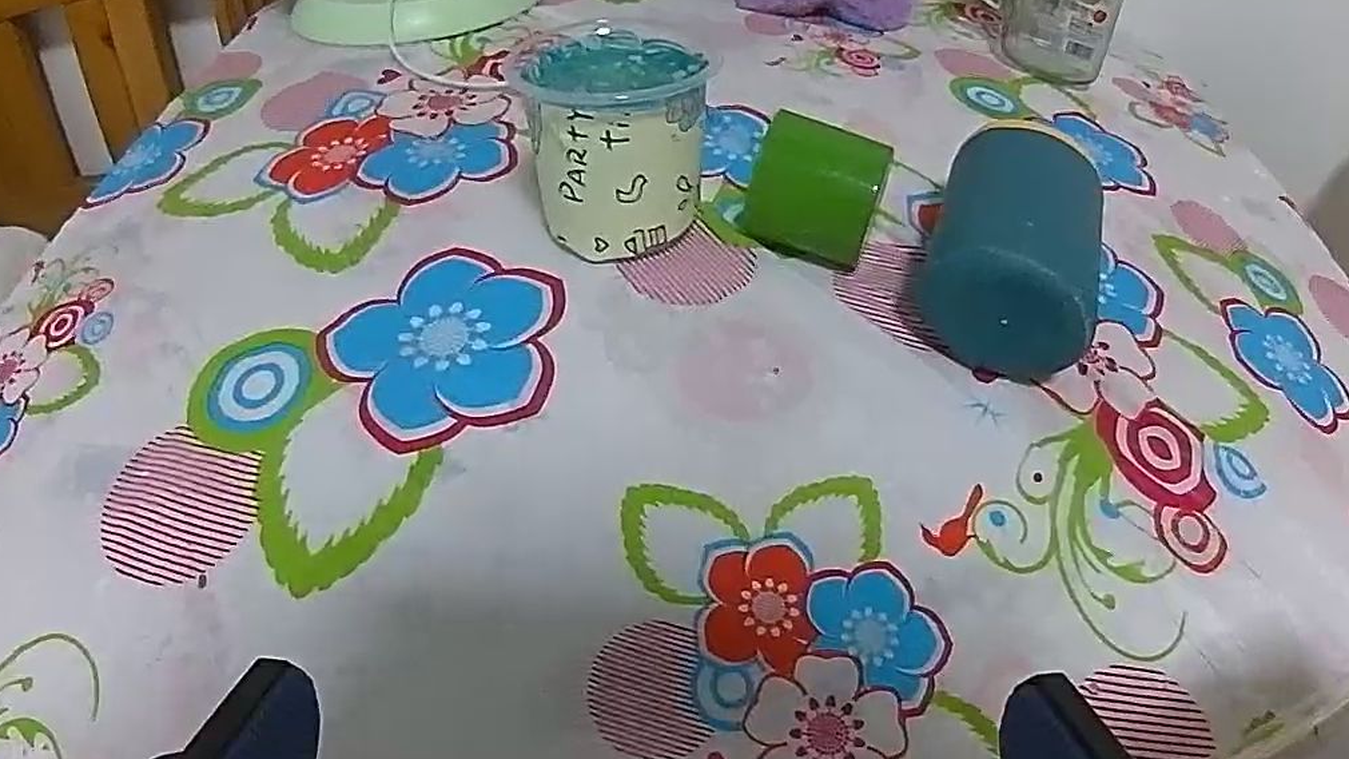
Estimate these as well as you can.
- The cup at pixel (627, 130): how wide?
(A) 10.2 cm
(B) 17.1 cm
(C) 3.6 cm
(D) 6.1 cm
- D
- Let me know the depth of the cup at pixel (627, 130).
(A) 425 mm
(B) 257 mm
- B
